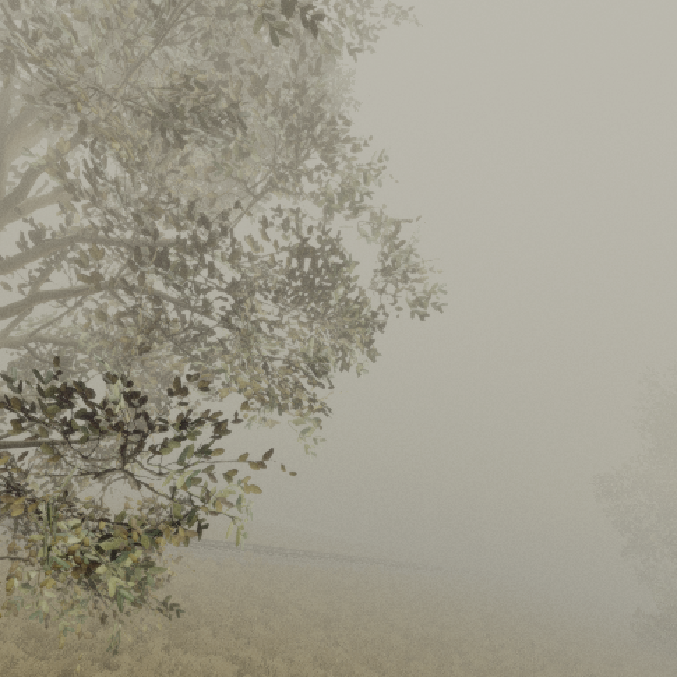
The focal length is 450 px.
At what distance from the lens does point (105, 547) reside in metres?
5.06

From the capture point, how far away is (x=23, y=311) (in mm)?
8093

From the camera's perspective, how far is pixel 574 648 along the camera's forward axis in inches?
1065

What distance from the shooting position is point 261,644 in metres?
14.5

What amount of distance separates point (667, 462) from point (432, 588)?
22.1 m

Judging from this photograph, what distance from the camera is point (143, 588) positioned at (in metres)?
8.61

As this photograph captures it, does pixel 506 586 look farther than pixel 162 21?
Yes

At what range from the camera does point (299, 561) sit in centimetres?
3233

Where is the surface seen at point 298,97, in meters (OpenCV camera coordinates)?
(-0.68, -3.95, 6.99)

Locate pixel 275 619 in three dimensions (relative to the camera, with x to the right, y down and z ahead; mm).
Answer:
(-2515, 10765, 17942)

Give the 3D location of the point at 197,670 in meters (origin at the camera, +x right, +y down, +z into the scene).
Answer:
(-3.71, 8.56, 12.02)

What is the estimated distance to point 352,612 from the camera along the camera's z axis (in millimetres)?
22092

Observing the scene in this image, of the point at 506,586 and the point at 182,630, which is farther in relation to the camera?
the point at 506,586

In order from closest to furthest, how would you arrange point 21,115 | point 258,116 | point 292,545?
point 258,116 < point 21,115 < point 292,545

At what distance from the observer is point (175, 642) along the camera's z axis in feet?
42.8

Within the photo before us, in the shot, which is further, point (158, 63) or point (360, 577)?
point (360, 577)

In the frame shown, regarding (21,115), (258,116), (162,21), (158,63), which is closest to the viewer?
(162,21)

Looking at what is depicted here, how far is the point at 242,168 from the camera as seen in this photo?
6.54 m

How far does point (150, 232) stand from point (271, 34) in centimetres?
352
